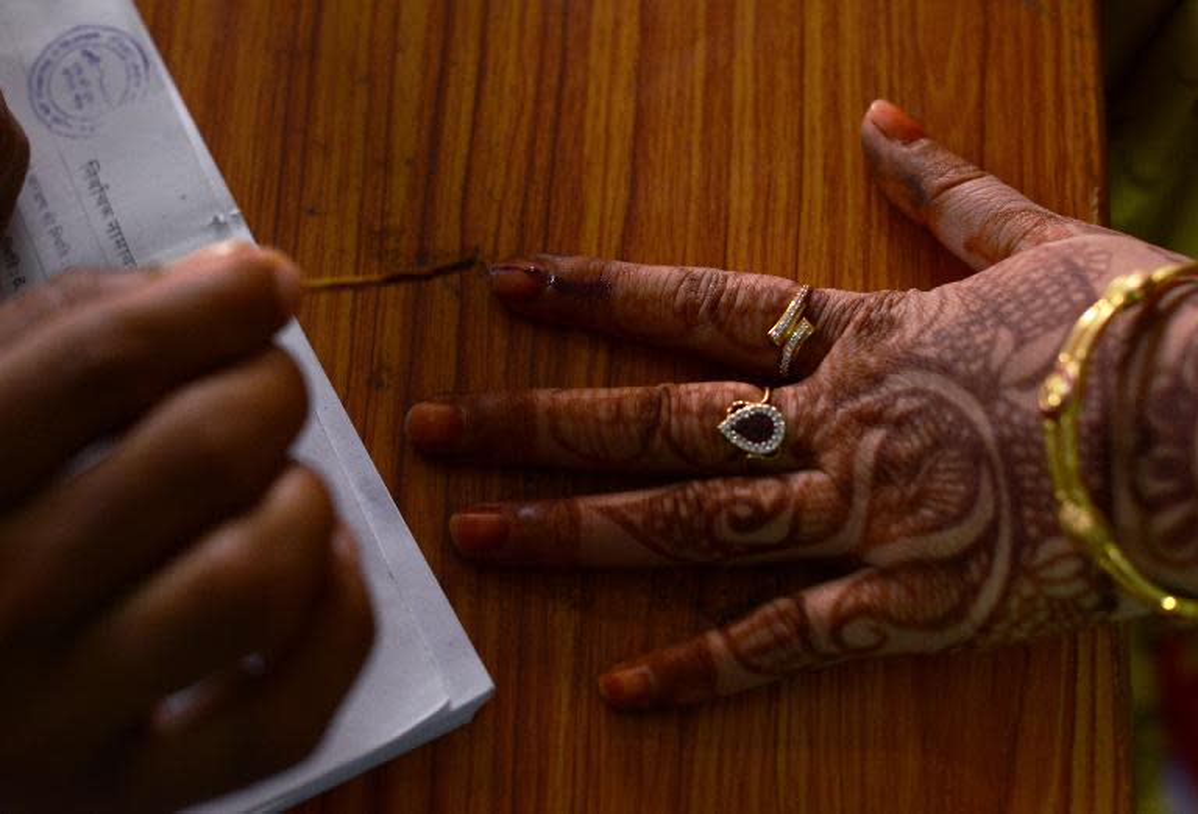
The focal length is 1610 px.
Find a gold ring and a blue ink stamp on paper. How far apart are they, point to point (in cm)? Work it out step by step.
Gold ring: pixel (791, 329), depth ≈ 33.3 cm
Blue ink stamp on paper: pixel (88, 78), depth ≈ 35.0 cm
Offset in the image plane ≈ 16.1 cm
Depth offset = 35.0 − 33.3 = 1.7 cm
Straight-line distance = √(offset in the image plane² + depth offset²) = √(16.1² + 1.7²) = 16.2 cm
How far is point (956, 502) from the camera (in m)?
0.316
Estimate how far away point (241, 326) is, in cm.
24.2
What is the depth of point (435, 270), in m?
0.342
